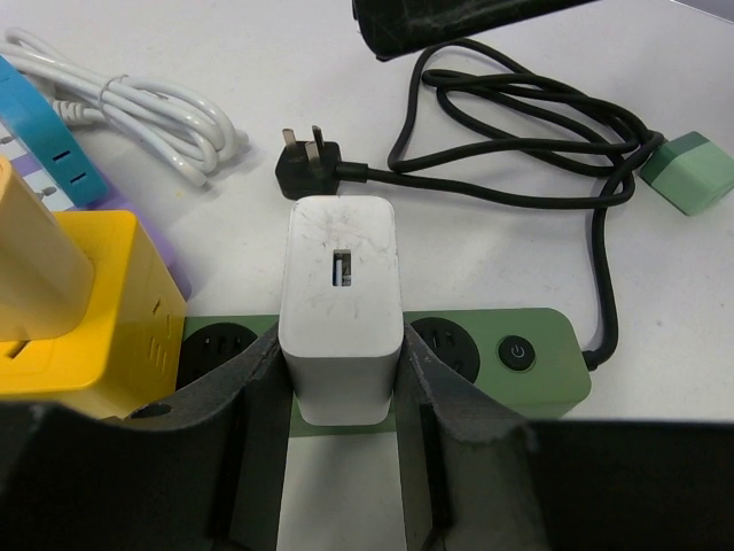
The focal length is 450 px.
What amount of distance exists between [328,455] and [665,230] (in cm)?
24.8

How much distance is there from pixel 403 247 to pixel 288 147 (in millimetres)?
88

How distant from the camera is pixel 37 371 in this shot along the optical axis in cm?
11.2

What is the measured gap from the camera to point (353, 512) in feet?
0.594

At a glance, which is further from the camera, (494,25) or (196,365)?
(196,365)

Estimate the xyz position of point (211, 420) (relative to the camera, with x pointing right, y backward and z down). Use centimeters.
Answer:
(-2.3, -6.8, 2.2)

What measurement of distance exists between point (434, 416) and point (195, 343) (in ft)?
0.444

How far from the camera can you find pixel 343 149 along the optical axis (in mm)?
297

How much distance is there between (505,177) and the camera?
29.6 cm

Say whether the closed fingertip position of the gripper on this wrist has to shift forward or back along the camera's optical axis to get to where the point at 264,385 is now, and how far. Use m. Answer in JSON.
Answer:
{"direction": "back", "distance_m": 0.053}

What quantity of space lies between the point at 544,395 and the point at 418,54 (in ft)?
0.973

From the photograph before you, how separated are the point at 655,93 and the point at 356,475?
14.93 inches

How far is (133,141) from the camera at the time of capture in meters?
0.285

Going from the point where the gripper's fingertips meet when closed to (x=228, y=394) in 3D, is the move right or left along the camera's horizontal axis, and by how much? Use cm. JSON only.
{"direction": "left", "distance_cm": 2.0}

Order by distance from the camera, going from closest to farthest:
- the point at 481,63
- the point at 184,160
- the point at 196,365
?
the point at 196,365
the point at 184,160
the point at 481,63

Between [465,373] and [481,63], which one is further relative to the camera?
[481,63]

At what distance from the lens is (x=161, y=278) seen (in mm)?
160

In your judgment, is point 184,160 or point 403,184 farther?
point 403,184

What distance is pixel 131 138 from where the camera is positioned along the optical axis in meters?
0.287

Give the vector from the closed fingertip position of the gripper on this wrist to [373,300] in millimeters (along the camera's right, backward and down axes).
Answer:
(8, 33, -12)

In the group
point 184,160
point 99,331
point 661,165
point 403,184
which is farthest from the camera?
point 661,165

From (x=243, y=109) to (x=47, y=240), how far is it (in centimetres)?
23.3

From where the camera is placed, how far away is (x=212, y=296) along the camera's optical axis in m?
0.230

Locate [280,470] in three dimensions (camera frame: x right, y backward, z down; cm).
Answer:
(-2.2, -11.4, 4.9)

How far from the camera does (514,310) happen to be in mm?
206

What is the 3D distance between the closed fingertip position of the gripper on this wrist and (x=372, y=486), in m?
0.079

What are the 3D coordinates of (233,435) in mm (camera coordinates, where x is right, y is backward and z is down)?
(-22, -75, 26)
